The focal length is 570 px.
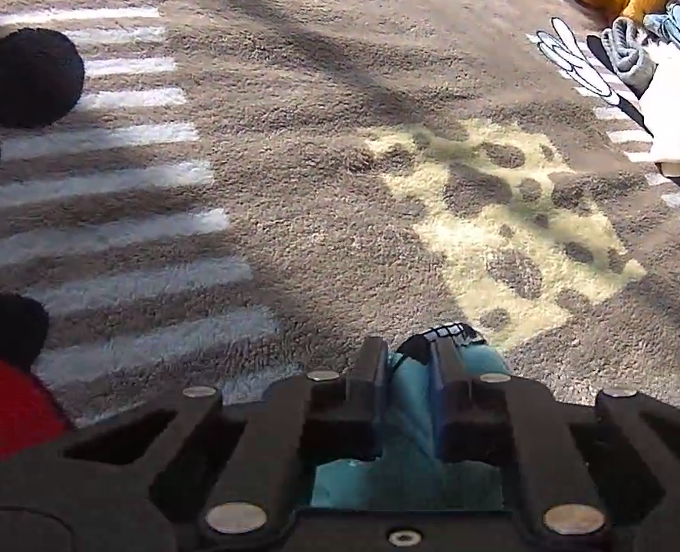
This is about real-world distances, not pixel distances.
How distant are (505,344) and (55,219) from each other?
18.4 centimetres

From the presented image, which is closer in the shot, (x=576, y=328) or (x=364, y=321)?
(x=364, y=321)

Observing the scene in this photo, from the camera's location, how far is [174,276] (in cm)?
19.5

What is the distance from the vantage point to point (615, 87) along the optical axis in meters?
0.441

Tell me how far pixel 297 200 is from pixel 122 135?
0.261 ft

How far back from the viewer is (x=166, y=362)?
0.581 feet

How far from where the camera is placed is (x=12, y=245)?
17.6 centimetres

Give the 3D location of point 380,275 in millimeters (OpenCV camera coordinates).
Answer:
(16, 0, 230)

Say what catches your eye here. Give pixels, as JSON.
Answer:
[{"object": "teal sweatshirt", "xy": [414, 416]}]

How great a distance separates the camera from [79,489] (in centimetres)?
6.5

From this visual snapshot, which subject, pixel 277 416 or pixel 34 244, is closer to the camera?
pixel 277 416

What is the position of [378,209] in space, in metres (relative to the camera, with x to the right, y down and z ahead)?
(0.017, -0.029, 0.251)

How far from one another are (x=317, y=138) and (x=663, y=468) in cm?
22.4

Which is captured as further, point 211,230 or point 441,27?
point 441,27

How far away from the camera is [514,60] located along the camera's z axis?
1.269 feet

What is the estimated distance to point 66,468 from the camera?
0.069 m

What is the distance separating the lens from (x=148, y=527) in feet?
0.197

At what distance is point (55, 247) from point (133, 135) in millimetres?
64
